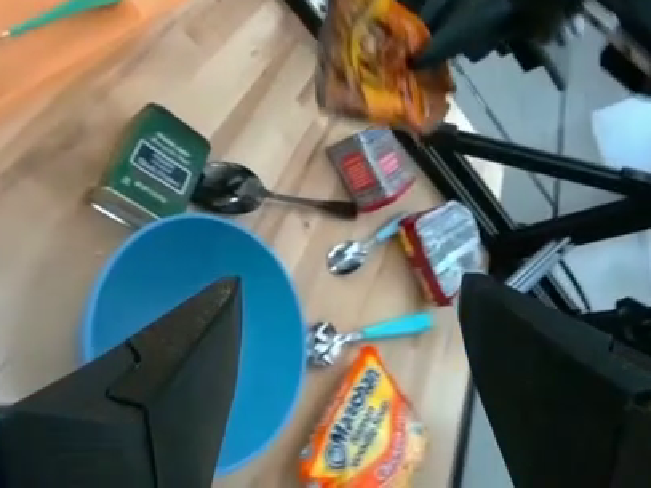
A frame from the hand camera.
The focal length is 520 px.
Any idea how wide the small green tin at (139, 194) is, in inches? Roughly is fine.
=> About 2 inches across.
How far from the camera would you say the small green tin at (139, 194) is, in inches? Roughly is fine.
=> The depth is 14 inches.
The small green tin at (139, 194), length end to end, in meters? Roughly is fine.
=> Best guess, 0.09 meters.
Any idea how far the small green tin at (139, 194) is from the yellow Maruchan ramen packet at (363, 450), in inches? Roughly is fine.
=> About 10 inches.
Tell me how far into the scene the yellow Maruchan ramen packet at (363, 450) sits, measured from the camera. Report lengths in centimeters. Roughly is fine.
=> 41 centimeters.
